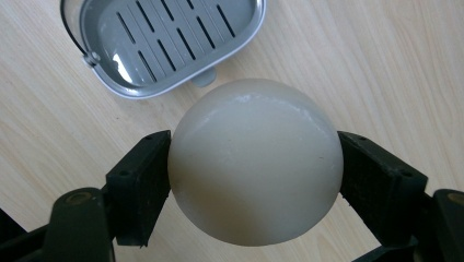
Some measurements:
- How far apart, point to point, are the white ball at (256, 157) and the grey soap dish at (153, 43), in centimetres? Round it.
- Around 14 cm, point to point.
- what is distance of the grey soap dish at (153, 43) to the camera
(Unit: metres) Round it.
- About 0.18 m.
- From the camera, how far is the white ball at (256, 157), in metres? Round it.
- The depth is 0.08 m.
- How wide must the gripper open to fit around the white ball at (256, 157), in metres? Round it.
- I'd estimate 0.06 m.
